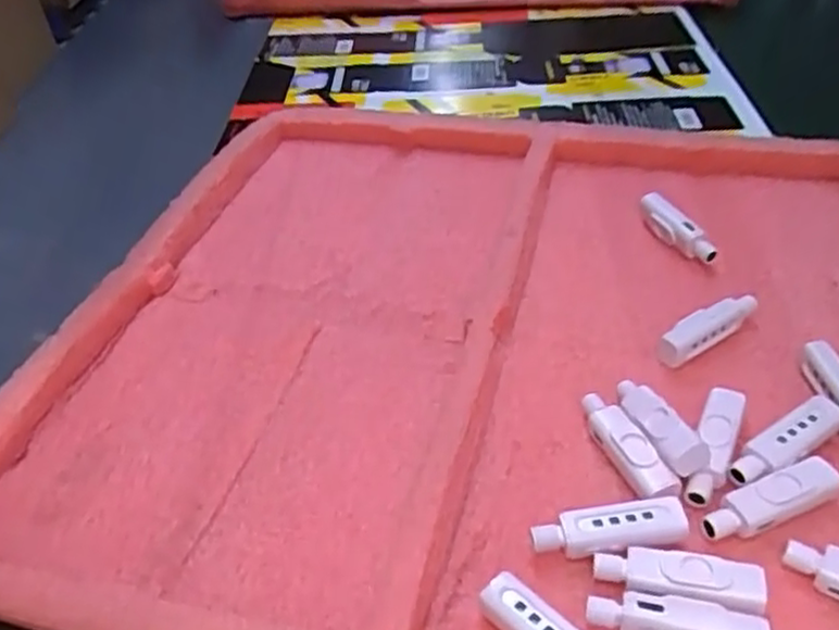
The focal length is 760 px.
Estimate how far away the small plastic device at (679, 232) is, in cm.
41.8
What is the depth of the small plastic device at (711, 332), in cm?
36.0
